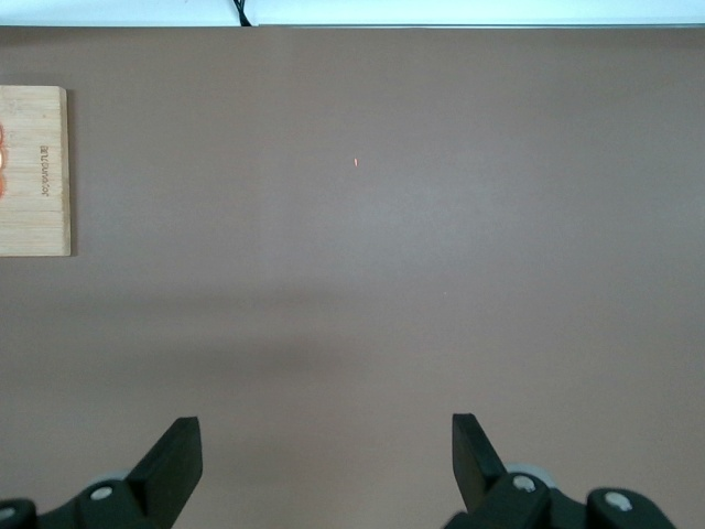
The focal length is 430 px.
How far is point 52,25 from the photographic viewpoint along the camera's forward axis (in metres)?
0.60

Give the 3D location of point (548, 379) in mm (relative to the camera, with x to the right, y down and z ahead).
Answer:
(289, 170, 635)

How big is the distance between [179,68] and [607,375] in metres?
0.78

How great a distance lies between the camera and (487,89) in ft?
2.02

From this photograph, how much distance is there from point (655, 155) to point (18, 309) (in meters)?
0.96

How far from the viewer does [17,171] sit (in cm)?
59.5

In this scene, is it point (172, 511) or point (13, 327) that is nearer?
point (172, 511)

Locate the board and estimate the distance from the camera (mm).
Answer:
(33, 170), 596 mm

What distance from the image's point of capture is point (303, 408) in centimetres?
63.1

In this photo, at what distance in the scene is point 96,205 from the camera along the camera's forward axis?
2.011 feet

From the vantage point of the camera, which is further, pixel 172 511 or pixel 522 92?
pixel 522 92

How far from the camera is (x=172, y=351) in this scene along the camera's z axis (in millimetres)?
624

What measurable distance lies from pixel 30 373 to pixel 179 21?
0.56 m

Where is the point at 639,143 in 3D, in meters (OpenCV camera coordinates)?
(0.418, -0.180, 0.621)

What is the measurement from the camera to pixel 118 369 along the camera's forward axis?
2.046 feet

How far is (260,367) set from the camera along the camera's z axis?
2.057 ft

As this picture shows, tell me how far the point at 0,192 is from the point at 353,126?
507 mm
